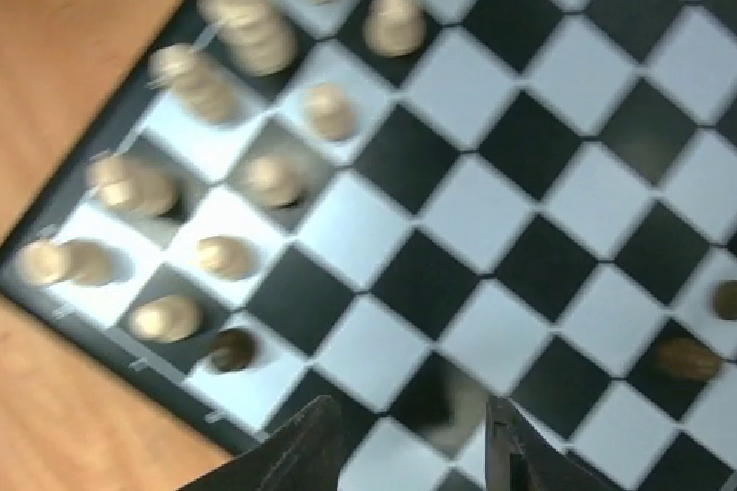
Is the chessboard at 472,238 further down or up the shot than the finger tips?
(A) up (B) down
(A)
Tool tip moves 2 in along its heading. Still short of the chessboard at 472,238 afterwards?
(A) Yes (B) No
(A)
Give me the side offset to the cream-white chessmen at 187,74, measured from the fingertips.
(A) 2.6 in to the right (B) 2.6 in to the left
(B)
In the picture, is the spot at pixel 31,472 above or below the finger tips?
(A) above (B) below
(B)
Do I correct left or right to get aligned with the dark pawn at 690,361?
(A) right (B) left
(A)
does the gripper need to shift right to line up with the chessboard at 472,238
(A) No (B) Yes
(B)
